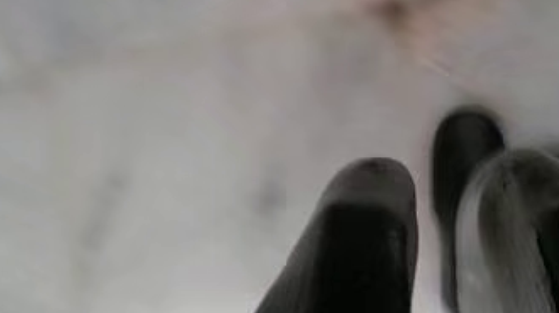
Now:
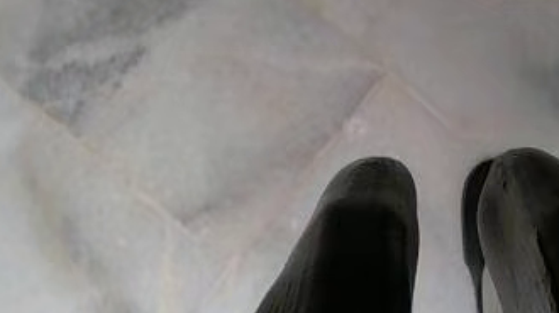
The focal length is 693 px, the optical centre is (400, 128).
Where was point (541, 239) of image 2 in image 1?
on the gripper
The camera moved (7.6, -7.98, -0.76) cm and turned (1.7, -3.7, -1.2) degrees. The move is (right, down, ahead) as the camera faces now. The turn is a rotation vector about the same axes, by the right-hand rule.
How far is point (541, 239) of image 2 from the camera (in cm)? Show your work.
Same point in image 1: it moves with the camera, so can't triangulate
Depth by eye: about 6.9 cm
